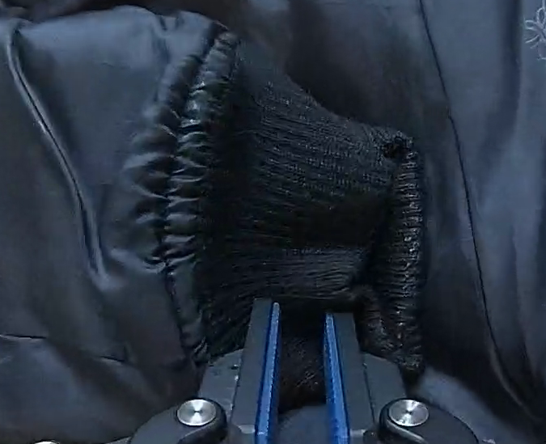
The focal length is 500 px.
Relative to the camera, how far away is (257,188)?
0.343 ft

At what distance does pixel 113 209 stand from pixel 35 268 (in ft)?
0.090

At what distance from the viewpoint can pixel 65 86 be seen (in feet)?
0.367

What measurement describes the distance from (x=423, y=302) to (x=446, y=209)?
21 millimetres

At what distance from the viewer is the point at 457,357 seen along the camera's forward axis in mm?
99

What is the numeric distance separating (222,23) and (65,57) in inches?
2.16

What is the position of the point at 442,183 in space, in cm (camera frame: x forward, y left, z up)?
(10.5, -3.7, 0.8)

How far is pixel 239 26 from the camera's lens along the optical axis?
0.145 metres

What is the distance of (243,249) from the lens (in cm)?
10.6

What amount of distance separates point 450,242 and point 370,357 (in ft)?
0.099

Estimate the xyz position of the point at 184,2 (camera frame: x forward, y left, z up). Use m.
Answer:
(0.158, 0.031, 0.076)

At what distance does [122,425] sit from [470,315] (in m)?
0.081

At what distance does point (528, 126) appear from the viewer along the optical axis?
9.4 centimetres

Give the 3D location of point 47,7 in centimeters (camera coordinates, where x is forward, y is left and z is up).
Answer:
(19.3, 10.3, 9.4)

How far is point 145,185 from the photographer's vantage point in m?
0.098

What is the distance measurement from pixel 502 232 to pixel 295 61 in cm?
7.3

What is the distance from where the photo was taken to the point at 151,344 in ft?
0.326

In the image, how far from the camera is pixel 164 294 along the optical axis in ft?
0.316
